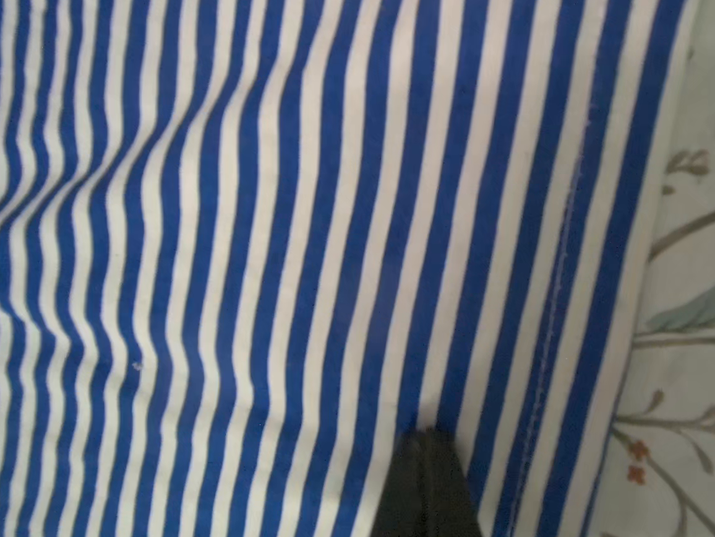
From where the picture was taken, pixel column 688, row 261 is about 3.0 in away.
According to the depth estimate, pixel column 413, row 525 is 2.8 in from the camera.
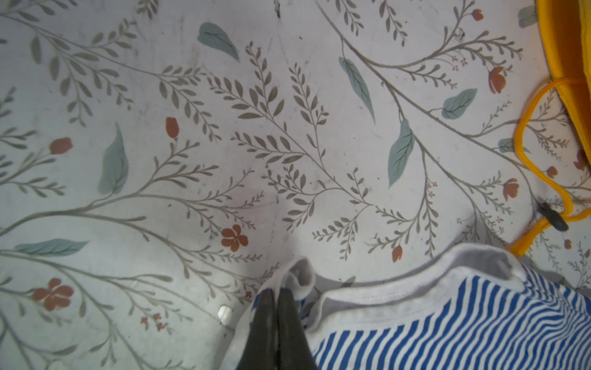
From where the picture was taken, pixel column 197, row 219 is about 4.4 in away.
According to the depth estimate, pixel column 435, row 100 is 5.2 in from the camera.
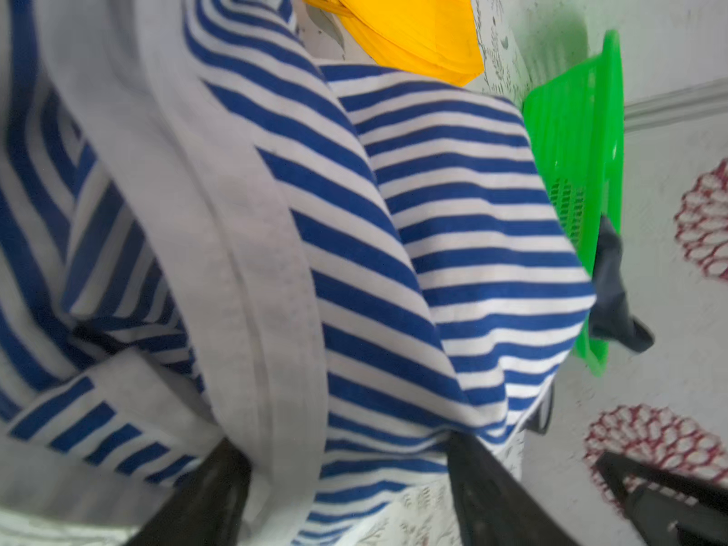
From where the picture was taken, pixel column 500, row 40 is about 14.3 in away.
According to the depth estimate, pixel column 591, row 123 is 13.3 in from the camera.
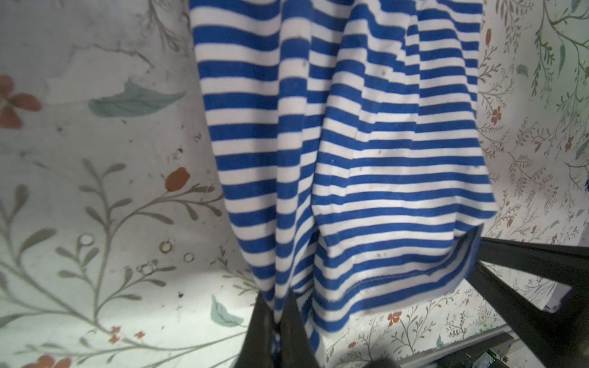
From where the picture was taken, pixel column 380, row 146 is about 4.4 in away.
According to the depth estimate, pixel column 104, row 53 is 2.8 in from the camera.
